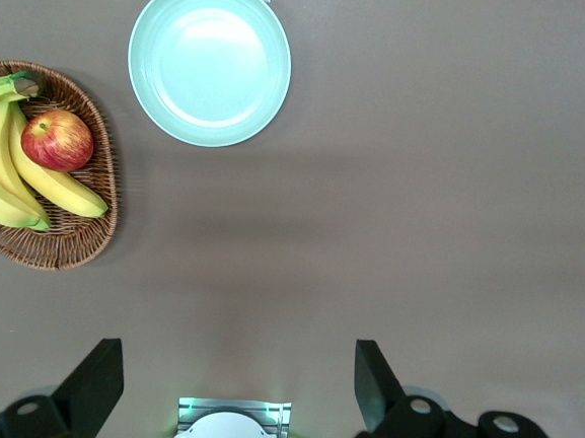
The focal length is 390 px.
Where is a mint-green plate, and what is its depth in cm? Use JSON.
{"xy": [211, 55], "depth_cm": 49.3}
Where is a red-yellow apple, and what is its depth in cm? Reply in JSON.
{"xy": [55, 139], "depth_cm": 45.2}
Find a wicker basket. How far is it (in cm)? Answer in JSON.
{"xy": [75, 239], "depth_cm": 56.1}
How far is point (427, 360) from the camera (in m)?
0.656
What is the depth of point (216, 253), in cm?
58.6
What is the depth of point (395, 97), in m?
0.516
